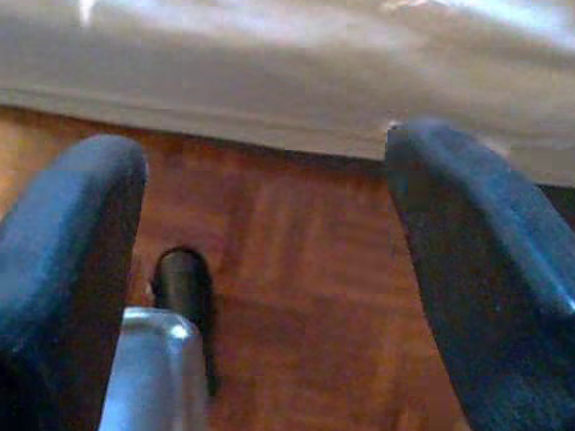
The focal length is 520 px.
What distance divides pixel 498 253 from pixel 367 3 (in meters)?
0.247

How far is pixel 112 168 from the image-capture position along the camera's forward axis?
0.079 m

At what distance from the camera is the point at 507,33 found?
28.7 cm

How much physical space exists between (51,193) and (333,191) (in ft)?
2.041

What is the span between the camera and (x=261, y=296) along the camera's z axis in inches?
27.36

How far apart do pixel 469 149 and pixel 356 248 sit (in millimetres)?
615

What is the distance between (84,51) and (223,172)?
34.7 centimetres

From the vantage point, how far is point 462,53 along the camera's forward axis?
304 millimetres

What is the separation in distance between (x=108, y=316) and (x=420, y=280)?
52 mm

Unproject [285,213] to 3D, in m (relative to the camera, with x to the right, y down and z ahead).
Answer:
(-0.004, -0.003, 0.686)

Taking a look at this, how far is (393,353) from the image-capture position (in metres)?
0.704

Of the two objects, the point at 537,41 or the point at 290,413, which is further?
the point at 290,413

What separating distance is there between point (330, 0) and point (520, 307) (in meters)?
0.253

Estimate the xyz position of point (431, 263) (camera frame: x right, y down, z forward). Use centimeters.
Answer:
(2.3, 0.8, 8.5)

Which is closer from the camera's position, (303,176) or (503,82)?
(503,82)

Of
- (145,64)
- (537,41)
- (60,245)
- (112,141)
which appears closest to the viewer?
(60,245)

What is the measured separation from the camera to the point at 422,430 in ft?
2.333

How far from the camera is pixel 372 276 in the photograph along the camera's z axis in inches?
27.25

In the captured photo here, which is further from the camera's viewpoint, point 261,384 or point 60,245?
point 261,384

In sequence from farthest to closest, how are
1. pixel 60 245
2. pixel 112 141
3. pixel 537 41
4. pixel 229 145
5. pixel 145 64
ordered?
pixel 229 145 > pixel 145 64 > pixel 537 41 > pixel 112 141 > pixel 60 245

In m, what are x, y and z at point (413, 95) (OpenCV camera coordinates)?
(0.085, -0.081, 0.350)

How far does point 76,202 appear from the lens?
0.222ft

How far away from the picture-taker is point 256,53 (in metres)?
0.324
